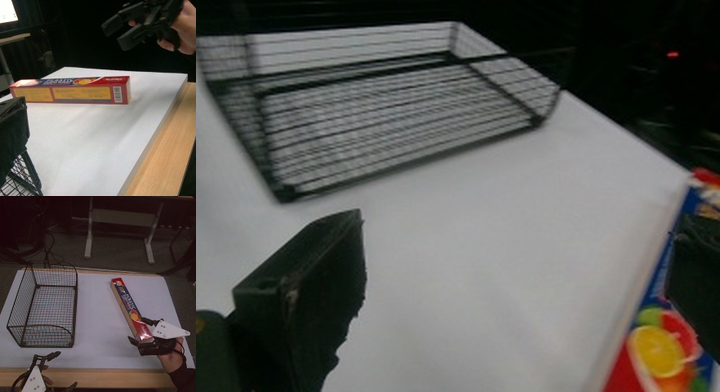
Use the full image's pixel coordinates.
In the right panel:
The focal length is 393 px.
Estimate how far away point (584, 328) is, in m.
0.285
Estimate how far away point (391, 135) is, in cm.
40.3
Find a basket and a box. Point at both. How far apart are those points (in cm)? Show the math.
Basket: pixel (373, 99), depth ≈ 44.3 cm
Box: pixel (659, 358), depth ≈ 21.5 cm
Gap in the image plane ≈ 30.3 cm
Depth gap = 44.3 - 21.5 = 22.8 cm
Straight-line distance = sqrt(gap in the image plane^2 + depth gap^2) = sqrt(30.3^2 + 22.8^2) = 37.9 cm
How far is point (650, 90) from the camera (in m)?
1.810
